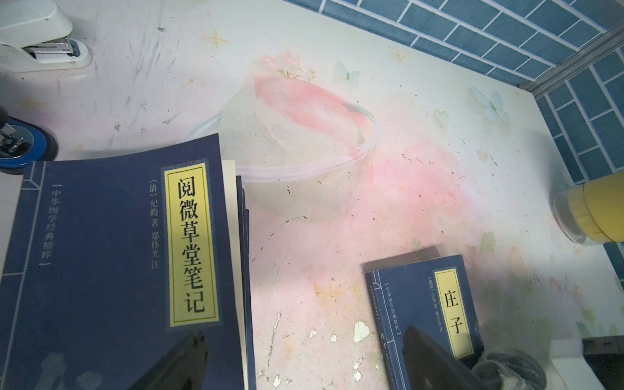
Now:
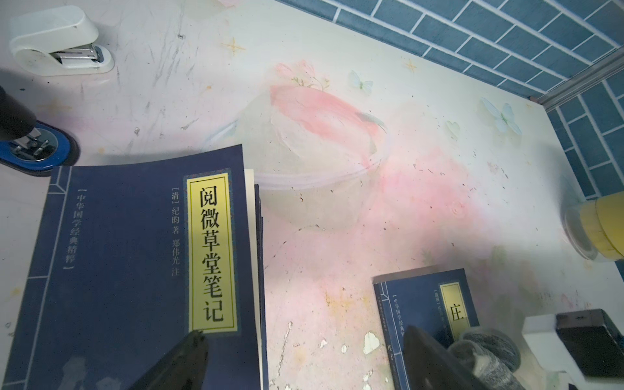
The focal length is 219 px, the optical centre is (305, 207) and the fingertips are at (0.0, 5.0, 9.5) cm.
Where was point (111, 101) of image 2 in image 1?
[89, 96]
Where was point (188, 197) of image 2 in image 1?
[165, 189]
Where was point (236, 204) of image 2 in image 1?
[214, 194]
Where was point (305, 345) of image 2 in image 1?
[294, 336]
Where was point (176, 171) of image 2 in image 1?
[153, 163]
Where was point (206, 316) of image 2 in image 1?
[187, 307]
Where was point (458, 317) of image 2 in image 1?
[453, 304]
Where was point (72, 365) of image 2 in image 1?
[50, 361]
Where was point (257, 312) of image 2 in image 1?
[239, 302]
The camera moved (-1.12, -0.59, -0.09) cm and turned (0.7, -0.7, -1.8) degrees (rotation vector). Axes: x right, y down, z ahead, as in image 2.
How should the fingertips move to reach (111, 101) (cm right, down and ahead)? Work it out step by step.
Same point in image 1: (89, 96)
Lens distortion: small
With the camera's turn undone = (89, 96) rotated by (-0.7, 0.7, 1.8) degrees = (99, 94)
Disparity in x = 99 - 111 = -12 px
Pixels from centre = 99 - 305 = -206 px
Depth = (focal length × move right - pixels from centre × move ahead) / disparity = (219 × (-1.12) - (-206) × (-0.09)) / (-12) = (-245.28 - 18.54) / (-12) = -263.82 / (-12) = 22.0 cm
Right of the camera ≈ -19.5 cm
Down from the camera ≈ -10.1 cm
Offset = (right, down, depth) - fingertips = (-19.5, -10.1, 22.0) - (0.0, 5.0, 9.5) = (-19.5, -15.1, 12.5) cm
Between the fingers? no
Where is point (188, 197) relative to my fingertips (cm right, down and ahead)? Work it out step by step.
Same point in image 1: (165, 189)
Lens distortion: small
With the camera's turn undone = (165, 189) rotated by (-0.7, 0.7, 1.8) degrees = (169, 188)
Disparity in x = 169 - 188 = -19 px
Pixels from centre = 169 - 305 = -136 px
Depth = (focal length × move right - pixels from centre × move ahead) / disparity = (219 × (-1.12) - (-136) × (-0.09)) / (-19) = (-245.28 - 12.24) / (-19) = -257.52 / (-19) = 13.6 cm
Right of the camera = (x - centre x) × depth / focal length = (188 - 305) × 13.6 / 219 = -7.3 cm
Down from the camera = (y - centre y) × depth / focal length = (197 - 207) × 13.6 / 219 = -0.6 cm
Offset = (right, down, depth) - fingertips = (-7.3, -0.6, 13.6) - (0.0, 5.0, 9.5) = (-7.3, -5.6, 4.1) cm
Between the fingers? no
